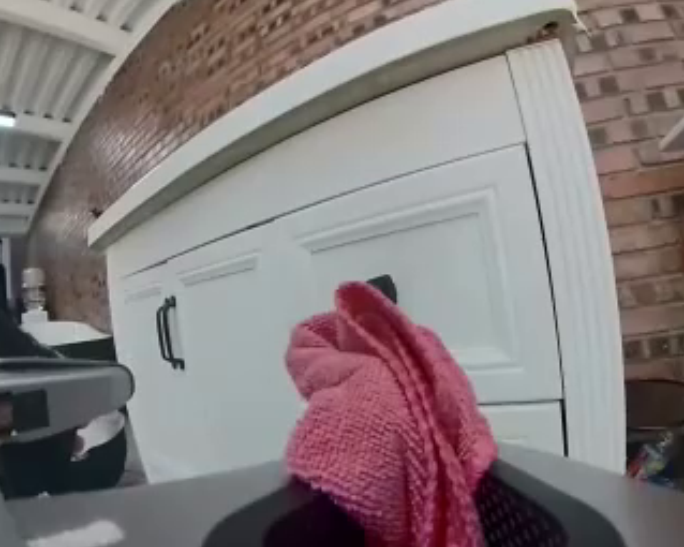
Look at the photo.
Operator: By what amount is point (633, 196) deeper than point (326, 305), in centimetres? Answer in JSON.
Robot: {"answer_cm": 12.9}
Operator: How far back from the lens is point (436, 245), in centimetres? Answer in JSON.
Robot: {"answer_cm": 28.5}
Operator: Ranking point (311, 475) and point (288, 314) by distance from the camera, which comes out farther? Answer in JSON.
Robot: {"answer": "point (288, 314)"}
Operator: Which is farther away in this picture, point (541, 31) or point (258, 125)? Answer in JSON.
Robot: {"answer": "point (258, 125)"}
Operator: Between point (311, 475) and point (633, 196), how far is it, in centimetres? Answer in JSON.
Robot: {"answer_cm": 76.9}
Operator: How much is the distance from point (258, 125) to point (541, 31), in centimetres? Answer in JSON.
Robot: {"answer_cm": 30.8}
